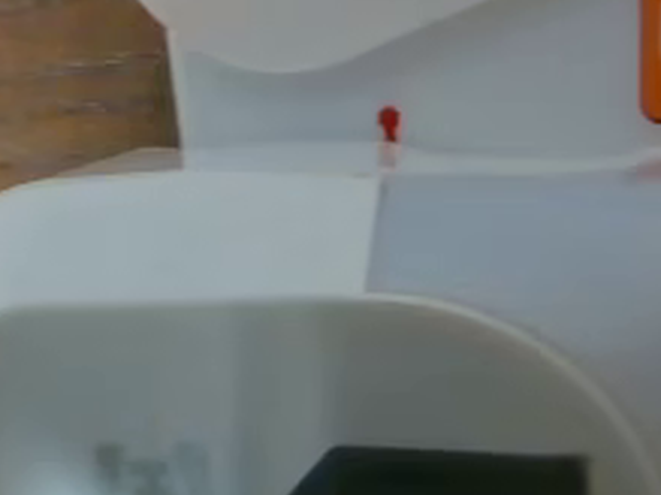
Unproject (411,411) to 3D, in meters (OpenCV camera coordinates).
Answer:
(0.005, 0.011, 0.064)

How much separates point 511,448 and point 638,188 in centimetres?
1.9

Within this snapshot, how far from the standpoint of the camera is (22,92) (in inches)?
5.07

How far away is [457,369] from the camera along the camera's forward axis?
2.45 inches

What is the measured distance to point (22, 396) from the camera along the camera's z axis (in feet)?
0.232

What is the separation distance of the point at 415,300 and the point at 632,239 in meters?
0.014

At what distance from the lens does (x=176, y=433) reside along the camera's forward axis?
2.69 inches

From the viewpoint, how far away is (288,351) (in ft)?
0.210

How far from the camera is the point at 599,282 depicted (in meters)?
0.063

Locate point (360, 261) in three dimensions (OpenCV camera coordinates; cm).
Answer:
(0.2, 0.1, 6.3)

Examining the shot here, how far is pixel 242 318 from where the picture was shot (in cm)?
6.4

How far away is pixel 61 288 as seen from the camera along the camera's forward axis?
6.8 centimetres

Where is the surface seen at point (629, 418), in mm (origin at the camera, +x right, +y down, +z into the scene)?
(18, 11, 62)

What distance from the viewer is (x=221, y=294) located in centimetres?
6.4
